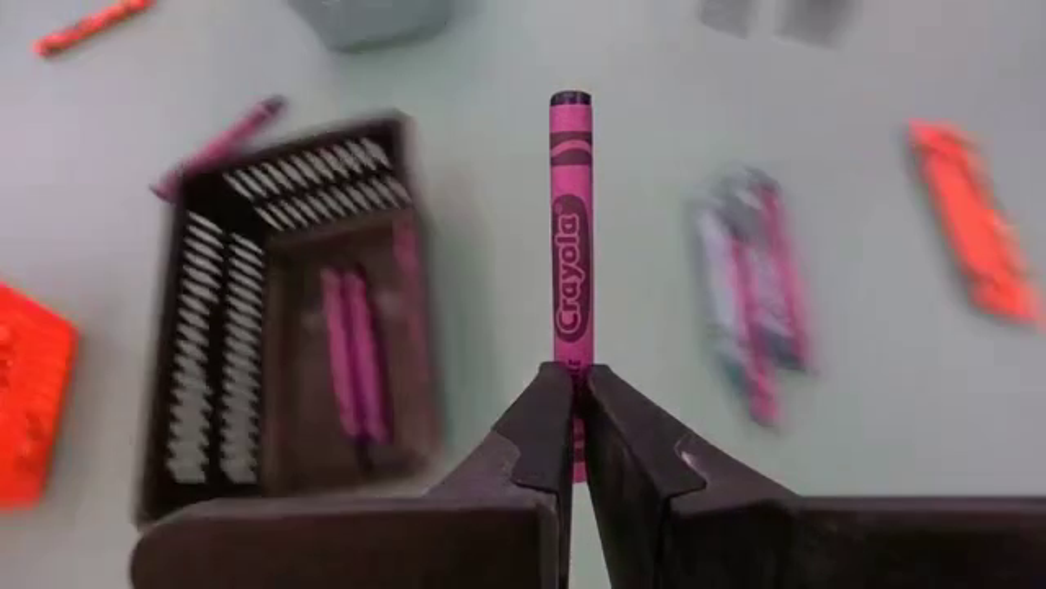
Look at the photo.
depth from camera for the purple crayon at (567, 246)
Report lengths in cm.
About 9.7 centimetres from the camera.
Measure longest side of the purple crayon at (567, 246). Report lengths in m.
About 0.051 metres, I think.
